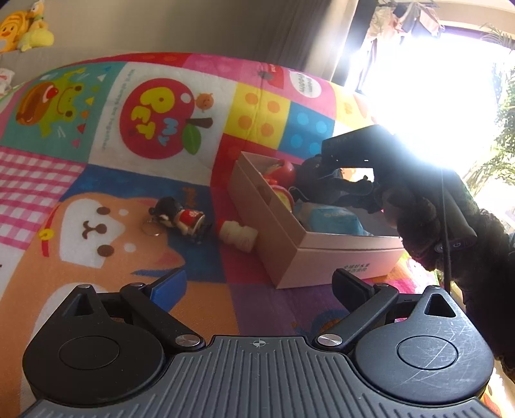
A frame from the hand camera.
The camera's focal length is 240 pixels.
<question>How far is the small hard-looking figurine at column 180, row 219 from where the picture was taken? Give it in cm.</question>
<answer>23.7 centimetres</answer>
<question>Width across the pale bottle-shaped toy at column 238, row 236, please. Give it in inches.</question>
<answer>1.0 inches</answer>
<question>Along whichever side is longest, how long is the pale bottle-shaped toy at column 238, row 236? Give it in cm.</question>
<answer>4.0 centimetres</answer>
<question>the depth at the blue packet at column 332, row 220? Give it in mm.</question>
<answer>273 millimetres</answer>
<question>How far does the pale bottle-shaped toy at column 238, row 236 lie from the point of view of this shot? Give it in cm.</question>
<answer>25.5 centimetres</answer>
